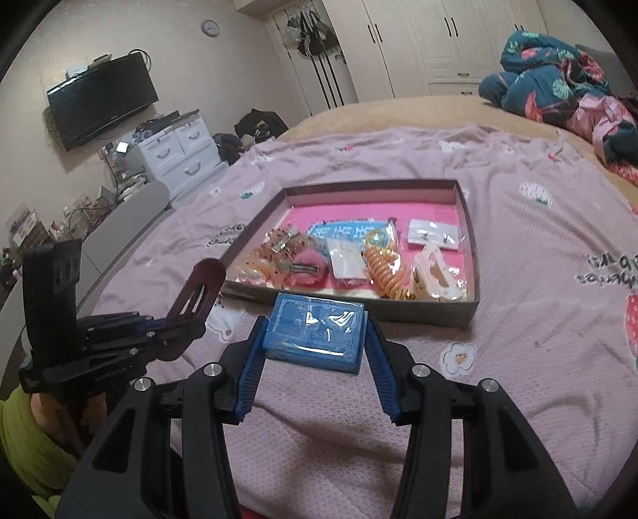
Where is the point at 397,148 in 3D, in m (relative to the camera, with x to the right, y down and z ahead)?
(0.186, -0.261, 0.496)

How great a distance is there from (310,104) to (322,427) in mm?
3646

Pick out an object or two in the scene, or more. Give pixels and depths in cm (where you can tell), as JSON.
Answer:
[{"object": "pink quilt", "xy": [518, 248], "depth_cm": 21.4}, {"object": "orange spiral hair tie", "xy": [384, 272]}, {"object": "small blue box", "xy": [315, 332], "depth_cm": 9.8}, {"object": "shallow cardboard tray", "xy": [467, 222], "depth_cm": 24.2}]

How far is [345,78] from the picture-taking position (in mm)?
2468

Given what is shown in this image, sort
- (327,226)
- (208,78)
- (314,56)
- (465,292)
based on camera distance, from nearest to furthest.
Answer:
1. (465,292)
2. (327,226)
3. (208,78)
4. (314,56)

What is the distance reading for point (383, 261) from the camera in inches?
9.67

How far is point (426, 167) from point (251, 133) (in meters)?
2.087

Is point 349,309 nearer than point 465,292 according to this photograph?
Yes

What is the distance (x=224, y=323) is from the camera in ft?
0.904

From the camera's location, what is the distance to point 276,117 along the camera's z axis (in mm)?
2108

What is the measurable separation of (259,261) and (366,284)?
0.138 m

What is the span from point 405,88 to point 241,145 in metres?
1.748

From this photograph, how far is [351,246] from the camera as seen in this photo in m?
0.295

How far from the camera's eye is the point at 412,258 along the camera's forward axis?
26.5 centimetres

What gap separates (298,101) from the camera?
2.916 meters

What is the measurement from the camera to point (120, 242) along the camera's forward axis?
0.944 metres

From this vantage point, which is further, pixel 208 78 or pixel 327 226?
pixel 208 78

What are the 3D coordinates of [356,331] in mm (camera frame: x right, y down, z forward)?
(16, 28, 96)
